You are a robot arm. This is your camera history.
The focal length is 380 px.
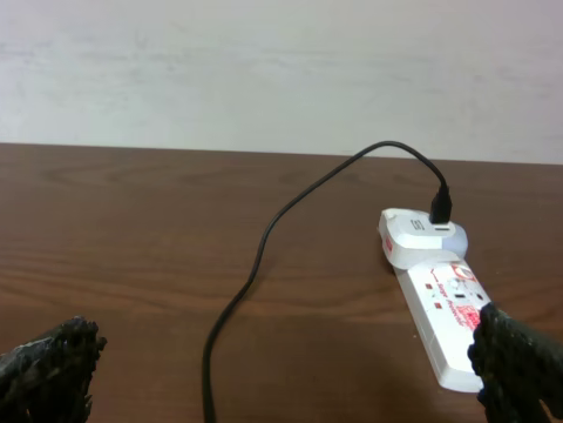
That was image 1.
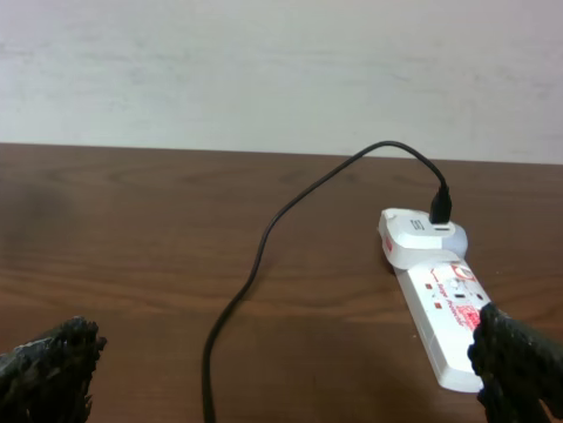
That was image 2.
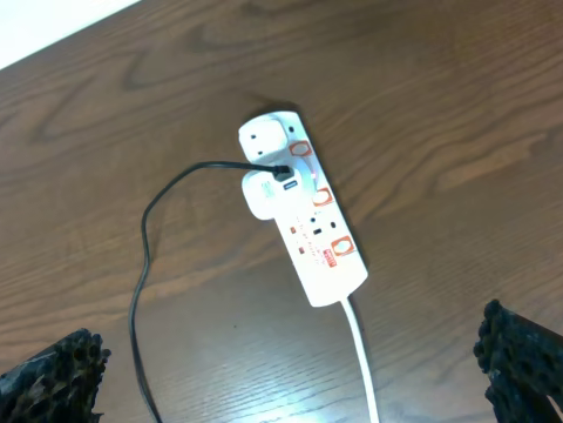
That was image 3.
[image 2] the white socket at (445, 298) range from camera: 31.0 cm.
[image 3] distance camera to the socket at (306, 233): 39.0 cm.
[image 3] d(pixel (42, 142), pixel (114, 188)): 11.5 cm.
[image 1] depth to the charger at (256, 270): 36.5 cm.
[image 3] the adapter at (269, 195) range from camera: 36.5 cm.
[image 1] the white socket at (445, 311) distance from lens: 30.0 cm.
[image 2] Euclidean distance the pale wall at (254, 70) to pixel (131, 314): 38.9 cm.
